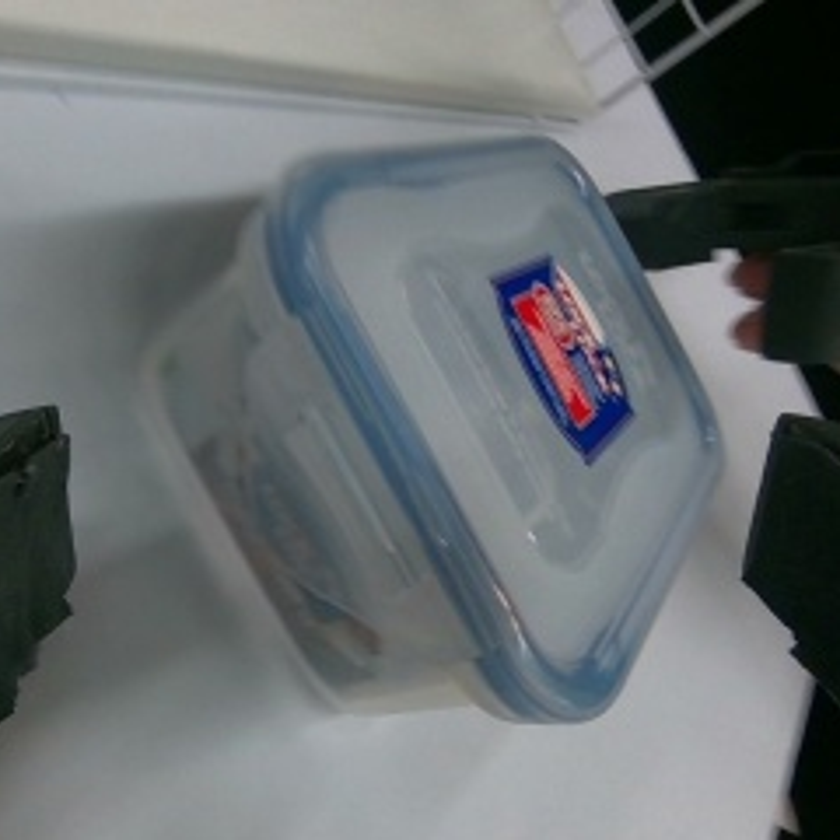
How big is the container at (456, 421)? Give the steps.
Physical span ≈ 9.2 cm
Edges: (295, 165), (589, 718)
Span in the image = √((589 − 295)² + (718 − 165)²) = 626 px
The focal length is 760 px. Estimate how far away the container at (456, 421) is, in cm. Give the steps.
Depth = focal length × physical span / span in the image = 760 × 9.2 / 626 = 11.2 cm
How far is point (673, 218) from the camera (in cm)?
22.3
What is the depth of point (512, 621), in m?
0.104
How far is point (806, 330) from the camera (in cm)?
15.5
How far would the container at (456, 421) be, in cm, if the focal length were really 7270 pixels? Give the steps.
Depth = focal length × physical span / span in the image = 7270 × 9.2 / 626 = 106.8 cm
